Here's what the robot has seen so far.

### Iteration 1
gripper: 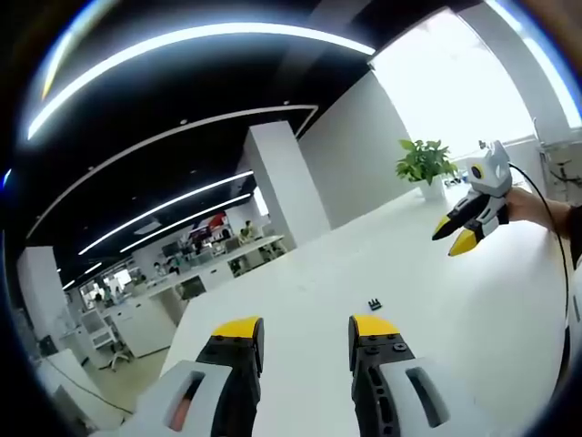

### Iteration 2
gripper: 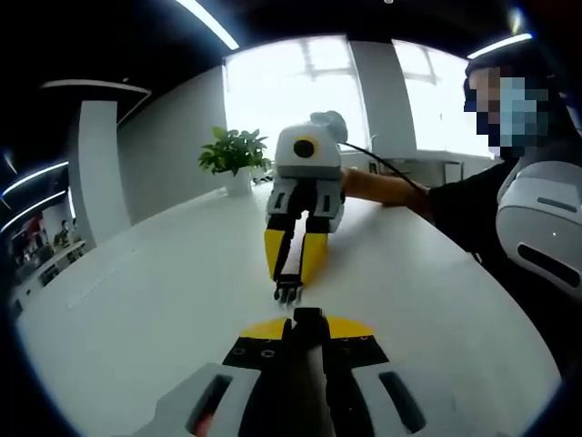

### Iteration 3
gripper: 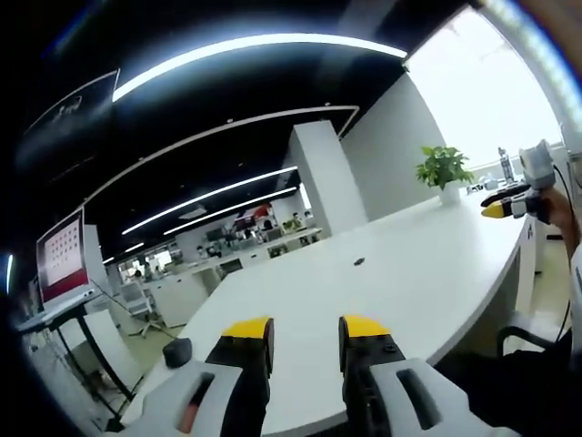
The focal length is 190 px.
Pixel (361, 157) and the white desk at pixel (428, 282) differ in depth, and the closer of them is the white desk at pixel (428, 282).
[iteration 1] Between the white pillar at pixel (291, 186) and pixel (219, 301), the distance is 2.63 meters.
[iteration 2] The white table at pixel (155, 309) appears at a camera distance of 0.15 meters.
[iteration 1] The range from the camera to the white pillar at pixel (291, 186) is 3.12 meters.
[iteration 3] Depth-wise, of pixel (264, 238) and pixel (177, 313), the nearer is pixel (177, 313).
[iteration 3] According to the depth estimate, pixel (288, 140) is 3.69 meters from the camera.
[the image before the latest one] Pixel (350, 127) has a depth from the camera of 2.12 meters.
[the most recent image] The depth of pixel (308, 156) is 3.19 meters.
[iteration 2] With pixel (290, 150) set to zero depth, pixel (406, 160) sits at 1.77 meters.
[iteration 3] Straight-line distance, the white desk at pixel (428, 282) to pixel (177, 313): 3.14 meters.
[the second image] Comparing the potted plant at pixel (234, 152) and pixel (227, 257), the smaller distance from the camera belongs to pixel (227, 257).
